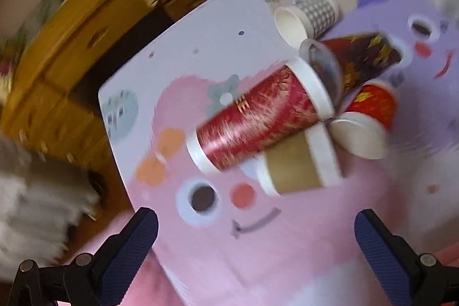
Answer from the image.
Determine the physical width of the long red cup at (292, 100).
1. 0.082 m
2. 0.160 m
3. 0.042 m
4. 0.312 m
1
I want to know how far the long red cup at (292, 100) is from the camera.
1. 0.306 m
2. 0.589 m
1
